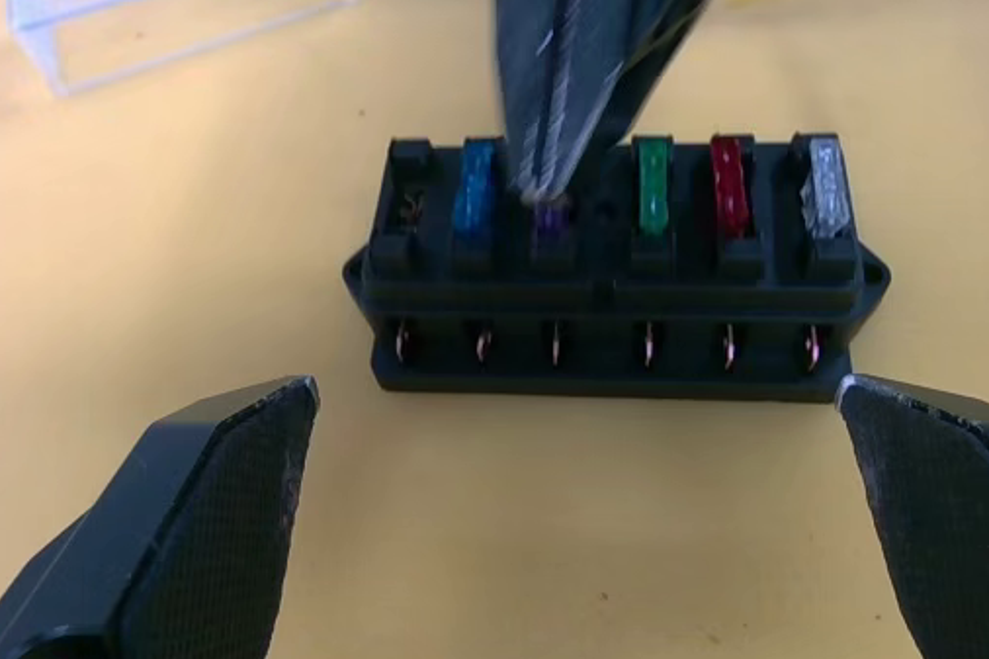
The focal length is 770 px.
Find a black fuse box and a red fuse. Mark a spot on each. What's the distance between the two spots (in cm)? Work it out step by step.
Black fuse box: at (616, 298), depth ≈ 13.5 cm
Red fuse: at (733, 216), depth ≈ 13.1 cm
Offset in the image plane ≈ 2.4 cm
Depth offset = 13.5 − 13.1 = 0.4 cm
Total distance = √(offset in the image plane² + depth offset²) = √(2.4² + 0.4²) = 2.4 cm
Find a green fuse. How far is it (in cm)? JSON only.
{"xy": [651, 147], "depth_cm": 13.7}
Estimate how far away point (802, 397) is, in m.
0.14
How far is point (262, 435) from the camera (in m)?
0.08
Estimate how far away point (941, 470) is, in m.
0.08
